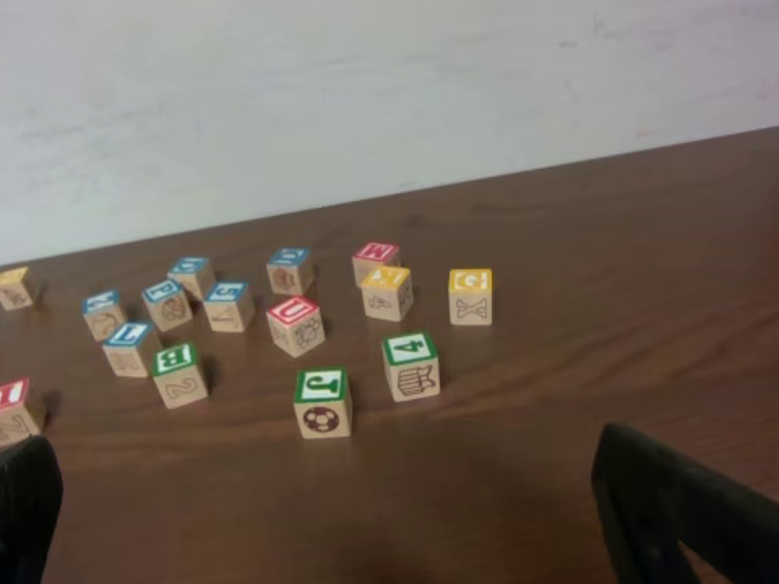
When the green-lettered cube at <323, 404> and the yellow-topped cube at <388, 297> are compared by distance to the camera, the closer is the green-lettered cube.
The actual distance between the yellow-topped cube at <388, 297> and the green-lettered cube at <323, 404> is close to 5 in.
